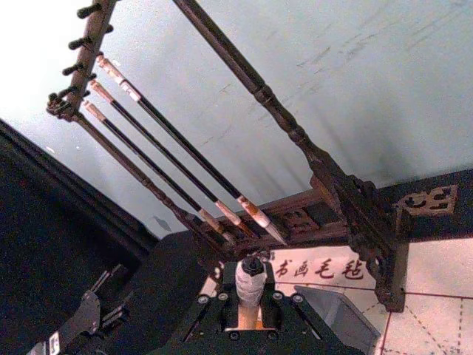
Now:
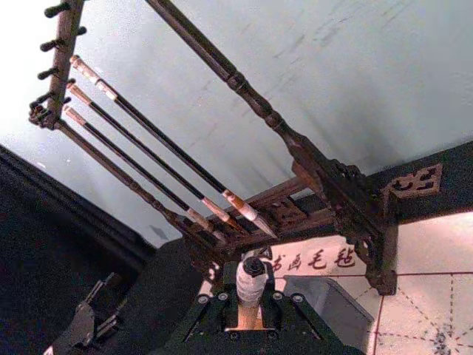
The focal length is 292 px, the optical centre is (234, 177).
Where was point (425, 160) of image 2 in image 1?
[440, 178]
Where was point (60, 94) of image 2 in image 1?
[81, 88]
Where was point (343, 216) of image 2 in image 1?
[357, 232]
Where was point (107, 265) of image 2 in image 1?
[110, 252]
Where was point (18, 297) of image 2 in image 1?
[22, 278]
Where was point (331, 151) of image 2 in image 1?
[346, 162]
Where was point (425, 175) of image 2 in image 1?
[439, 195]
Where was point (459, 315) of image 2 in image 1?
[467, 340]
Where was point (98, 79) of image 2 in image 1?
[123, 80]
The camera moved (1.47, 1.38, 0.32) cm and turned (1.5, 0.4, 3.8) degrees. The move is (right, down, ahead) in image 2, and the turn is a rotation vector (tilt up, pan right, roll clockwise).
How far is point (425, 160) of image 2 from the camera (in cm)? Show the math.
Same point in image 1: (440, 178)
Lens distortion: small
Corrected for the turn = (440, 178) rotated by (-1.5, -0.4, -3.8) degrees = (437, 172)
Parallax in x = 437 - 425 = 12 px
Pixels from centre = 437 - 234 = 203 px
Depth = (focal length × move right - pixels from centre × move ahead) / parallax = (292 × 1.47 - 203 × 0.32) / 12 = (429.24 - 64.96) / 12 = 364.28 / 12 = 30.4 cm
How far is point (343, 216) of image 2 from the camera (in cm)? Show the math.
Same point in image 1: (357, 232)
Lens distortion: small
Corrected for the turn = (357, 232) rotated by (-1.5, -0.4, -3.8) degrees = (359, 232)
Parallax in x = 359 - 343 = 16 px
Pixels from centre = 359 - 234 = 125 px
Depth = (focal length × move right - pixels from centre × move ahead) / parallax = (292 × 1.47 - 125 × 0.32) / 16 = (429.24 - 40) / 16 = 389.24 / 16 = 24.3 cm
